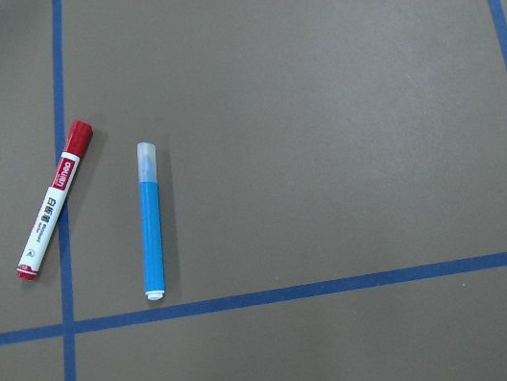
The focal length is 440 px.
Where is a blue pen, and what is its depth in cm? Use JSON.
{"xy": [151, 226], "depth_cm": 36.4}
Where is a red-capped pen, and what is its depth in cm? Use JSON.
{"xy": [50, 213], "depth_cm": 37.9}
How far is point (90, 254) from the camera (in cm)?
37.9
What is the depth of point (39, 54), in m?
0.430
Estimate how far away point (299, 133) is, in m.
0.375
